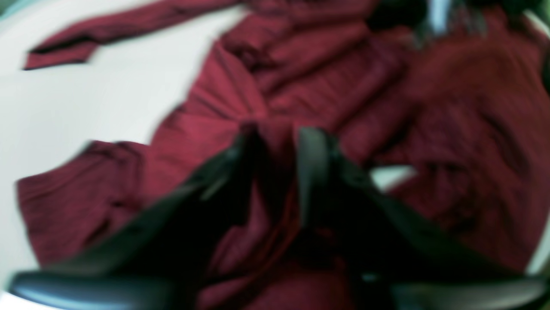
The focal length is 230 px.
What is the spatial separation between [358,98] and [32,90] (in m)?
0.358

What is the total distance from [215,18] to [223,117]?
0.636ft

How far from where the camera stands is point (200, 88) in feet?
0.722

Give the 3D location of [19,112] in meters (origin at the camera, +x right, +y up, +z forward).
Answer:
(-0.278, 0.048, 0.243)

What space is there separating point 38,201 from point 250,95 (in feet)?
0.649

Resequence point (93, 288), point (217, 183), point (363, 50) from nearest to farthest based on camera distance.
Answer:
point (93, 288) < point (217, 183) < point (363, 50)

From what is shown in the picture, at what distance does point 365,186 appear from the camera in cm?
7.8

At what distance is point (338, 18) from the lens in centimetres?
29.9

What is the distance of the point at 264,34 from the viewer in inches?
10.95

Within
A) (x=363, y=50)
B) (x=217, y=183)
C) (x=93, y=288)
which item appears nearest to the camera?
(x=93, y=288)

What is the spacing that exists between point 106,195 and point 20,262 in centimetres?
7.2

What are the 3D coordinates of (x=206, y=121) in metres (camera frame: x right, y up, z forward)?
(-0.063, 0.031, 0.201)

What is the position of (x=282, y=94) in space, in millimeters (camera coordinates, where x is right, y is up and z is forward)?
(3, 63, 236)

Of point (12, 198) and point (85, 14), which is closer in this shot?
point (12, 198)

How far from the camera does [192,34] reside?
299 millimetres

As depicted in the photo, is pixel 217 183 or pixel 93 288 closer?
pixel 93 288

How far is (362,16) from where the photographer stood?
299 mm

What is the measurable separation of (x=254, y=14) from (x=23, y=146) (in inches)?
11.36

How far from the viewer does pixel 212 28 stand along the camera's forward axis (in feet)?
0.997

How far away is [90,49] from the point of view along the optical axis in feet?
0.949

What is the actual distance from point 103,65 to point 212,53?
14.1 centimetres

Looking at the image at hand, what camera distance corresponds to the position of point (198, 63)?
269 millimetres

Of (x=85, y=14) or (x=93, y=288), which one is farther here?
(x=85, y=14)
